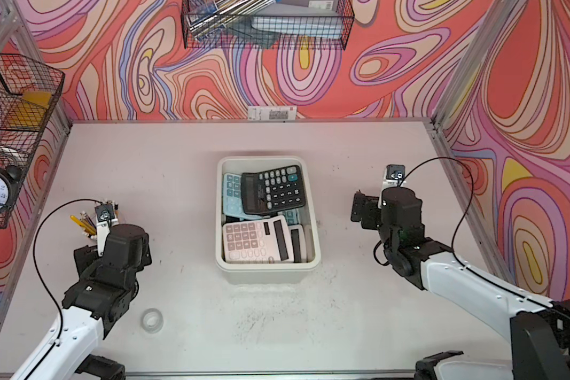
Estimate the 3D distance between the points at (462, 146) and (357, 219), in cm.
53.2
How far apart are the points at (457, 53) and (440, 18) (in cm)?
14.0
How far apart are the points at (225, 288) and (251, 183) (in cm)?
25.5
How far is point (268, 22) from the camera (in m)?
0.808
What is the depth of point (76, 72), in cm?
112.3
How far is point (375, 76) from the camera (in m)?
1.156
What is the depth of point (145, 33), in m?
1.043
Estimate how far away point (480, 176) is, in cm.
106.5
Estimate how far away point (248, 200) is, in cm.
92.6
